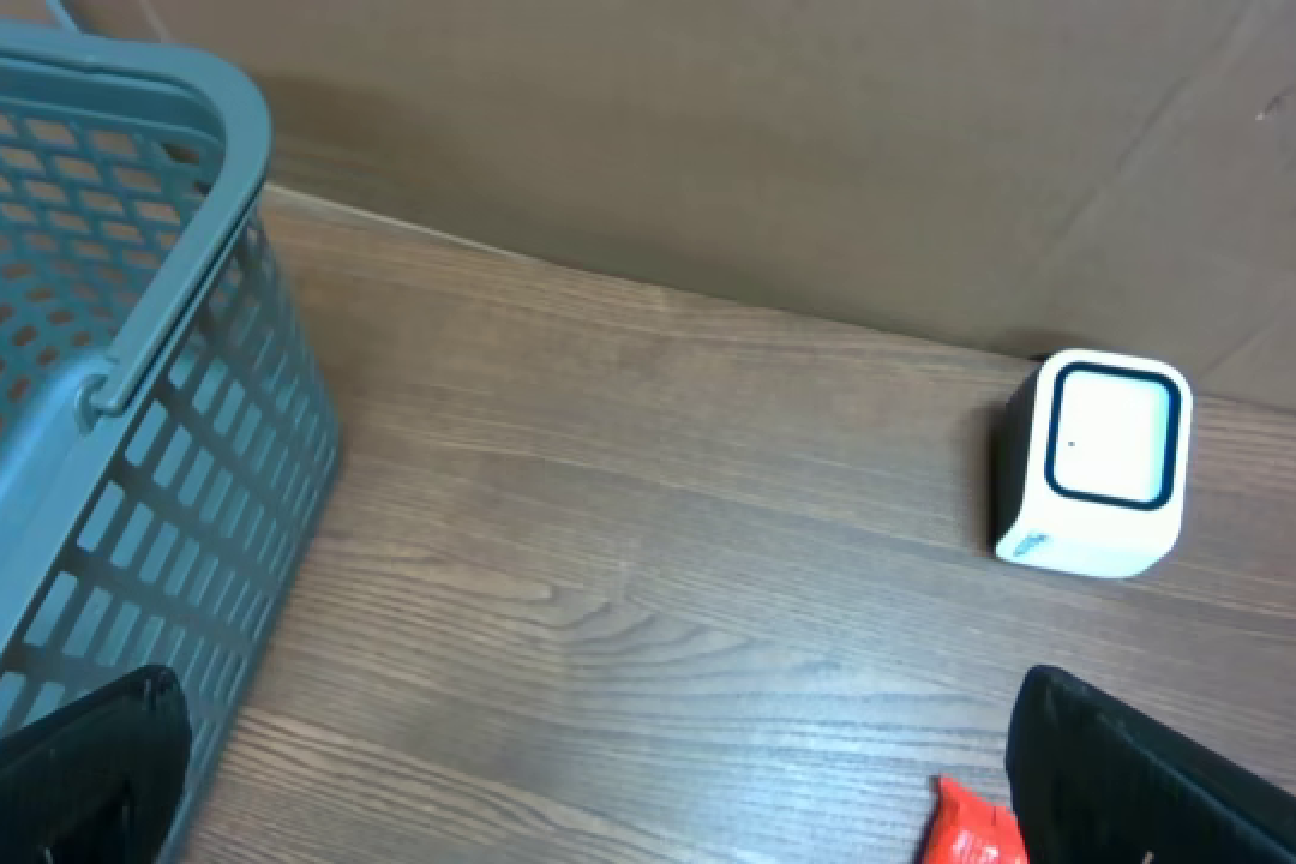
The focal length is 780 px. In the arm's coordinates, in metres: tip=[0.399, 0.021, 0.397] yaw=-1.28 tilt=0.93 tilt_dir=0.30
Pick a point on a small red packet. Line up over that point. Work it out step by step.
Small red packet: at (970, 826)
Going straight down, the gripper lands at: (587, 810)
Error right in the picture ≈ 0.217 m
Error up in the picture ≈ -0.008 m
Picture right, in the arm's axes = (cos(yaw), sin(yaw)) = (cos(-1.28), sin(-1.28)) = (0.287, -0.958)
Picture up, in the arm's axes = (-sin(yaw), cos(yaw)) = (0.958, 0.287)
Move = error right · picture right + error up · picture up = 0.217 · (0.287, -0.958) + (-0.008) · (0.958, 0.287) = (0.055, -0.210) m
New position = tip + move = (0.399, 0.021) + (0.055, -0.210) = (0.454, -0.189) m
Distance to move = √(0.055² + (-0.210)²) = 0.217 m
Lined up before moving (within 0.02 m)? 0.217 ≥ 0.02, so no
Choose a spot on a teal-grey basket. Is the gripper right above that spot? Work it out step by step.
Teal-grey basket: at (80, 423)
Going straight down, the gripper lands at: (587, 810)
Error right in the picture ≈ -0.181 m
Error up in the picture ≈ 0.115 m
Picture right, in the arm's axes = (cos(yaw), sin(yaw)) = (cos(-1.28), sin(-1.28)) = (0.287, -0.958)
Picture up, in the arm's axes = (-sin(yaw), cos(yaw)) = (0.958, 0.287)
Move = error right · picture right + error up · picture up = -0.181 · (0.287, -0.958) + 0.115 · (0.958, 0.287) = (0.058, 0.206) m
New position = tip + move = (0.399, 0.021) + (0.058, 0.206) = (0.457, 0.227) m
Distance to move = √(0.058² + 0.206²) = 0.214 m
Lined up (within 0.02 m)? 0.214 ≥ 0.02, so no
